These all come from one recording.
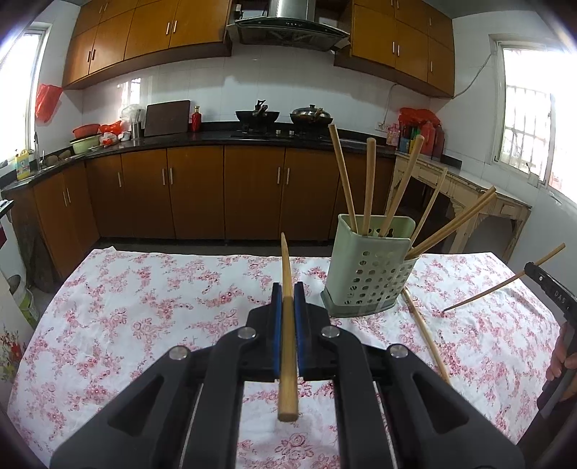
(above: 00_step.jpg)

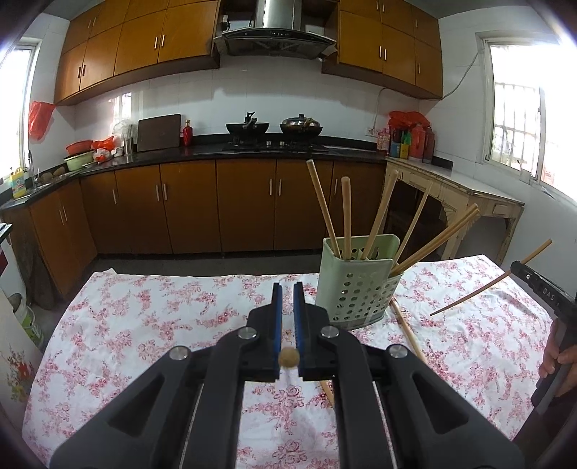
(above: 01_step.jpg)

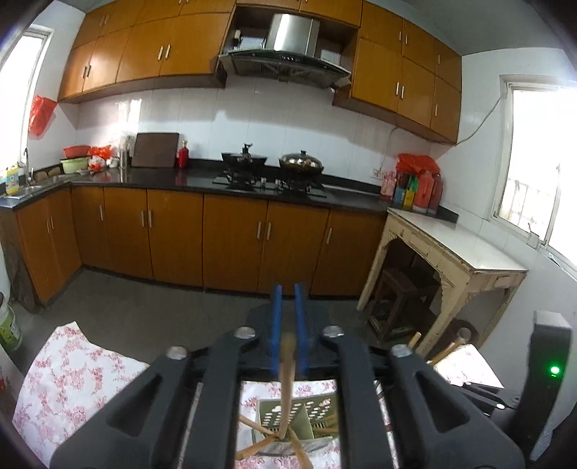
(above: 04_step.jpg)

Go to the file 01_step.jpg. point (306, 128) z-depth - 144.1 cm
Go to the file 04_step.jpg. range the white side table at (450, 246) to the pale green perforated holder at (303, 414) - 96.7 cm
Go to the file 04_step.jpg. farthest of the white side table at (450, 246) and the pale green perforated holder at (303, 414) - The white side table
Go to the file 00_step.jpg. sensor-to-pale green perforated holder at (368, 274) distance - 27.9 cm
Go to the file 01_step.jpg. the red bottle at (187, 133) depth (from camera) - 155.7 cm
